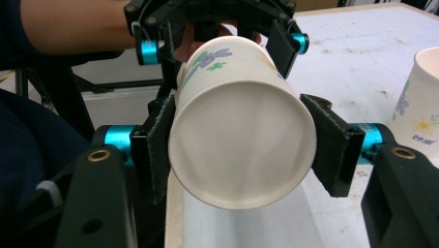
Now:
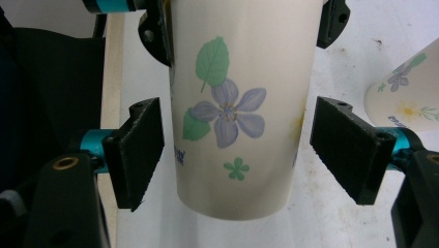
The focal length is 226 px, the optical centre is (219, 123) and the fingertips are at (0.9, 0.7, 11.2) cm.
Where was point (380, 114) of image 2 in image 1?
[404, 138]
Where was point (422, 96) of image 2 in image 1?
[424, 108]
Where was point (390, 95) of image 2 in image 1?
[402, 118]
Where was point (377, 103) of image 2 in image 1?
[398, 130]
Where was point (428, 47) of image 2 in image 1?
[409, 75]
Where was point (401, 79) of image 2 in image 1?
[402, 103]
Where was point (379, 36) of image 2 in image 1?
[382, 88]
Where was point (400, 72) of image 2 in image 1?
[400, 100]
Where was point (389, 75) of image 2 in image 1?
[396, 106]
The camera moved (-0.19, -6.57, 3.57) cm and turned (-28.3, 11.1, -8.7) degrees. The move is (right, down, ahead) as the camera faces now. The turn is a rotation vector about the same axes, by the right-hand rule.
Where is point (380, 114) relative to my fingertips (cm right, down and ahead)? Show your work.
In image 1: (404, 138)
Lens distortion: small
Corrected for the turn = (404, 138) rotated by (28.3, -11.1, 8.7) degrees = (353, 50)
Shift in y = 50 - 114 = -64 px
Pixels from centre = 50 - 123 = -73 px
Depth = (focal length * move down - pixels from centre * move ahead) / shift = (226 * (-6.57) - (-73) * 3.57) / (-64) = (-1484.82 - (-260.61)) / (-64) = -1224.21 / (-64) = 19.1 cm
Right of the camera: about 13.8 cm
Down from the camera: about -0.8 cm
From the fingertips = (right, down, depth) - fingertips = (13.8, -0.8, 19.1) - (0.9, 0.7, 11.2) = (12.9, -1.5, 7.9) cm
Would closing now pinch that exact spot? no
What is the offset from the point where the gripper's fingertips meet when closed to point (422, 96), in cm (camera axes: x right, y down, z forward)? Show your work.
In image 1: (424, 108)
Lens distortion: small
Corrected for the turn = (424, 108) rotated by (28.3, -11.1, 8.7) degrees = (382, 24)
Shift in y = 24 - 96 = -72 px
Pixels from centre = 24 - 123 = -99 px
Depth = (focal length * move down - pixels from centre * move ahead) / shift = (226 * (-6.57) - (-99) * 3.57) / (-72) = (-1484.82 - (-353.43)) / (-72) = -1131.39 / (-72) = 15.7 cm
Right of the camera: about 14.3 cm
Down from the camera: about -1.9 cm
From the fingertips = (right, down, depth) - fingertips = (14.3, -1.9, 15.7) - (0.9, 0.7, 11.2) = (13.4, -2.6, 4.5) cm
Would closing now pinch that exact spot? no
